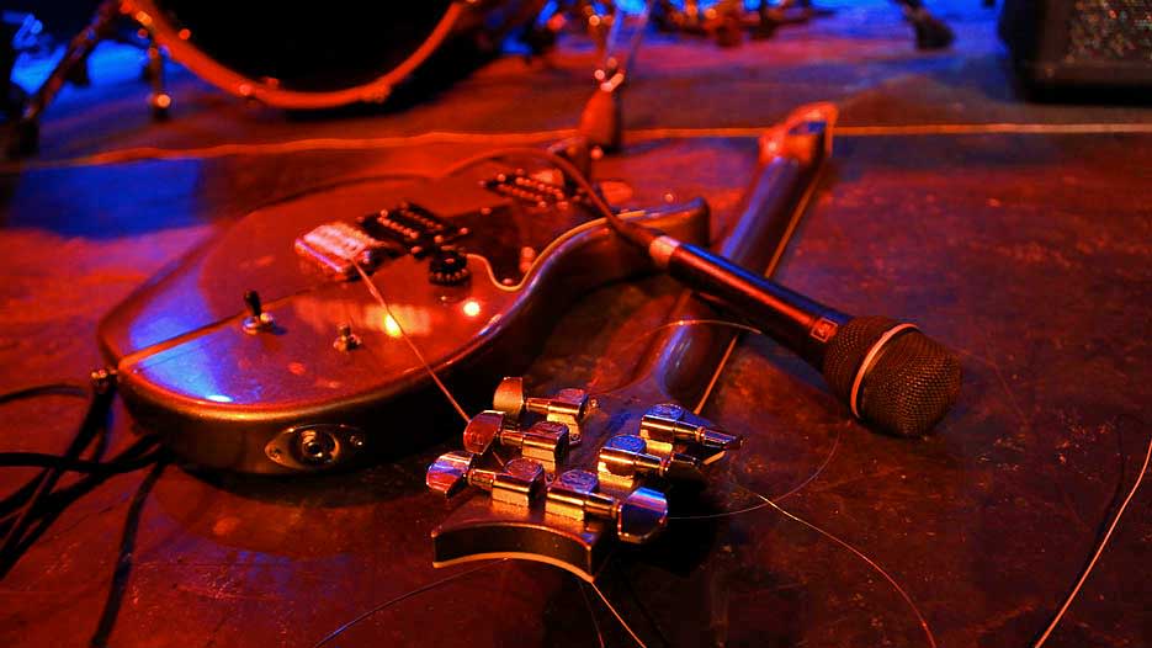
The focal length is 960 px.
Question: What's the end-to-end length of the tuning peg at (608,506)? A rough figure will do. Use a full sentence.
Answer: The longest visible dimension of the tuning peg at (608,506) is 0.05 m.

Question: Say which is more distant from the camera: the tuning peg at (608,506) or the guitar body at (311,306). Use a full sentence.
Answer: Of the tuning peg at (608,506) and the guitar body at (311,306), the one farther from the camera is the guitar body.

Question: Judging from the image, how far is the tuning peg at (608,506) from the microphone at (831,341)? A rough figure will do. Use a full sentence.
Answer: The tuning peg at (608,506) and the microphone at (831,341) are 0.16 m apart.

